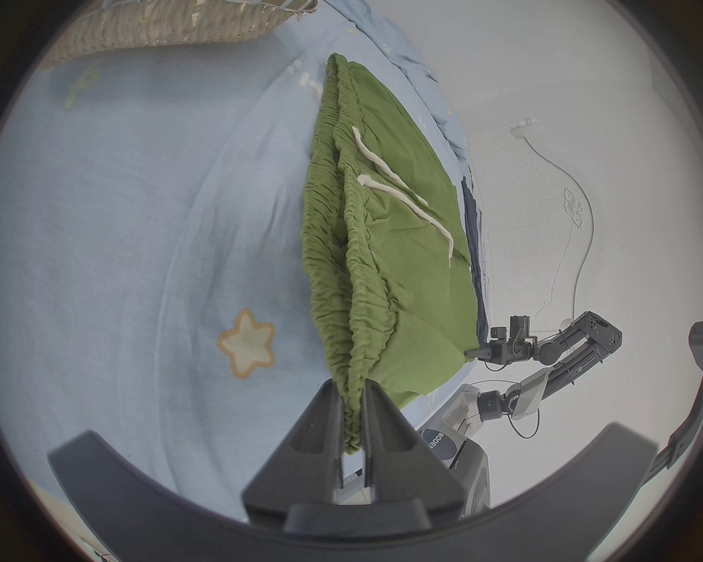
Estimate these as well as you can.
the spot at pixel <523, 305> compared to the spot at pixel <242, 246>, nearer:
the spot at pixel <242, 246>
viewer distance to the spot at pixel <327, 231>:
114 millimetres
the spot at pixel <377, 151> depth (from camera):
164 millimetres
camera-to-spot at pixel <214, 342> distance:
82 millimetres
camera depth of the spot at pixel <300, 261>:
126 millimetres
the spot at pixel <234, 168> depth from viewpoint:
93 millimetres
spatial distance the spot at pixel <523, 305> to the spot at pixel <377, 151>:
1004 millimetres
